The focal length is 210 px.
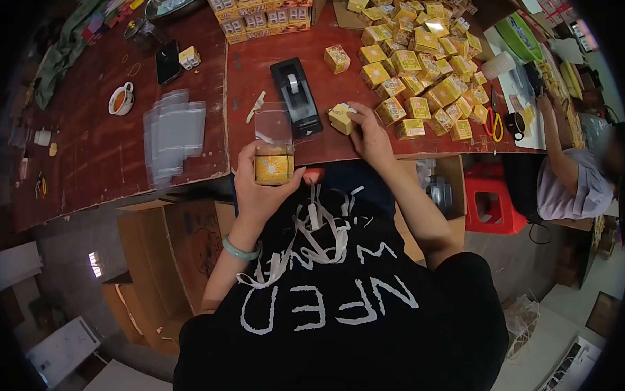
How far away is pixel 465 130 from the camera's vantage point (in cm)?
39.4

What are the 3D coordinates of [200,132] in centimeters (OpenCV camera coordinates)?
(-24.2, -13.9, 40.1)

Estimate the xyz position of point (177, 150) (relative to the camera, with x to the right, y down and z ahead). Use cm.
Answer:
(-29.3, -9.9, 38.6)

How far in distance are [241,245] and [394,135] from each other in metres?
0.373

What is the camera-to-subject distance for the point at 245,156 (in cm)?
27.8

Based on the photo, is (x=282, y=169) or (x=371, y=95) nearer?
(x=282, y=169)

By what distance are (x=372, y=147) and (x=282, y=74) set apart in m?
0.213

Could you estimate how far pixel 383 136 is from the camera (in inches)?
14.18

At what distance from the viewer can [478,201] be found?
116.4cm

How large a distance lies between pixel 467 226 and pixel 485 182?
0.264 meters

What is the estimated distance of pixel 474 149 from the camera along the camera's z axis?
0.430 m

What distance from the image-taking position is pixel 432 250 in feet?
1.130

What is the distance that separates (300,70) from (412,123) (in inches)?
9.56

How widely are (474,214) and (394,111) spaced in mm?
923

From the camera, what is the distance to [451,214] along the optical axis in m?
0.888

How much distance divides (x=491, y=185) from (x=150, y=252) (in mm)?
1602

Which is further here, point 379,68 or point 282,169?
point 379,68

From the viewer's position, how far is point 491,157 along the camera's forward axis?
36.66 inches

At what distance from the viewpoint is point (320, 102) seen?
42.3 cm

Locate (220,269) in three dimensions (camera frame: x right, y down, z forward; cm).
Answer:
(-16.0, 12.7, 32.7)
